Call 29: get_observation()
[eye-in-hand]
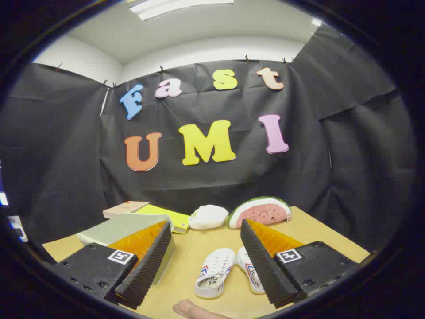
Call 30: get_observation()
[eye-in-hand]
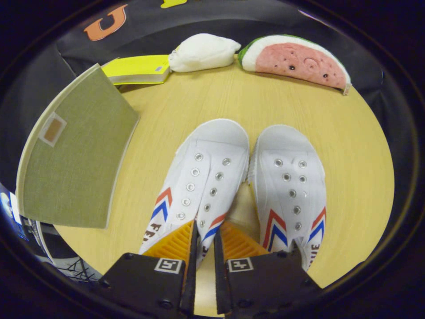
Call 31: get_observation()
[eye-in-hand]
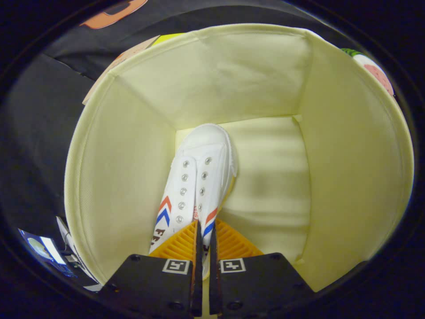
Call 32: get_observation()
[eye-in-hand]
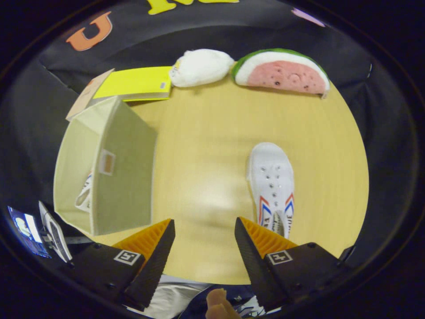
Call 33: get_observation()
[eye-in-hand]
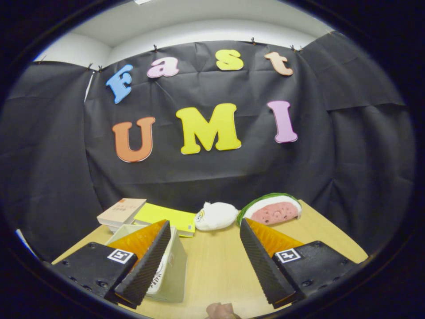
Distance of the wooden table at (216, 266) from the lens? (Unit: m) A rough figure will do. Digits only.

0.32

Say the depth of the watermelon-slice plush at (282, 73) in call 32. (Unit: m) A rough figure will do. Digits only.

0.26

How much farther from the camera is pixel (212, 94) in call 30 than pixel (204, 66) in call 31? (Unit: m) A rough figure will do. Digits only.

0.15

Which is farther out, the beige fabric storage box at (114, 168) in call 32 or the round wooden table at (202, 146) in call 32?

round wooden table

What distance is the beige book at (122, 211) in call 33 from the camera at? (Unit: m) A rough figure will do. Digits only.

0.49

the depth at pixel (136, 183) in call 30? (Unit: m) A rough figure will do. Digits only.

0.18

